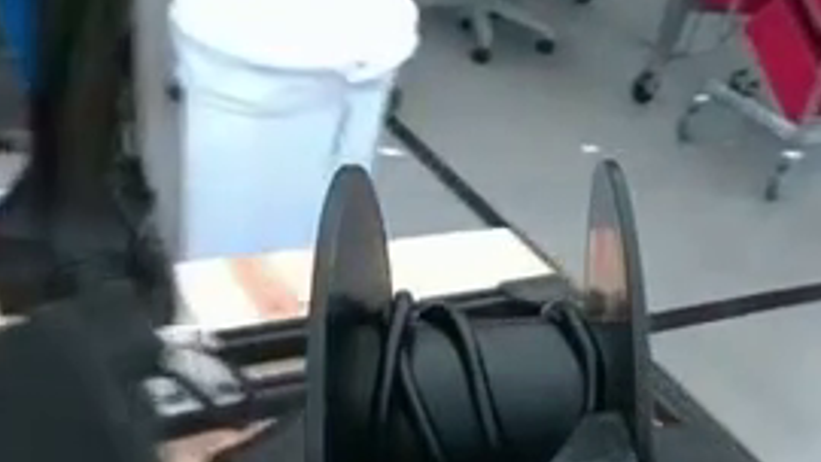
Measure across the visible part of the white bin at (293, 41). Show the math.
Actual size ~ 35.5 cm
Edge pixels: (185, 115), (385, 105)
Apparent size = sqrt((385 - 185)**2 + (115 - 105)**2) = 200 px
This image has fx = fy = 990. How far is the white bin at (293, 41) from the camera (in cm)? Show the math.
Depth = focal length * actual size / apparent size = 990 * 35.5 / 200 = 175.7 cm
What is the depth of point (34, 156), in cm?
45.4
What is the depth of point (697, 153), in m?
3.35
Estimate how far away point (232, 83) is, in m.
1.64
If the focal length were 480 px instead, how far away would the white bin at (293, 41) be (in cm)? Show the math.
Depth = focal length * actual size / apparent size = 480 * 35.5 / 200 = 85.2 cm
